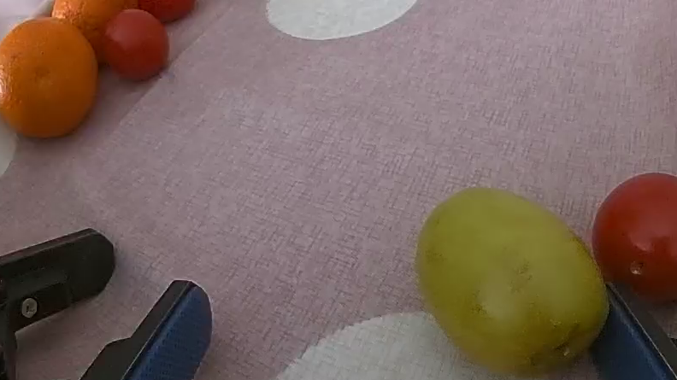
Q: Which side of the yellow-green fruit @ (513, 285), left or right in the image, would need padding to protect it from a sideways knock against the red tomato @ (655, 236)?
A: right
Q: If someone said the red tomato @ (655, 236) is to the right of the yellow-green fruit @ (513, 285) in this photo, would they be right?
A: yes
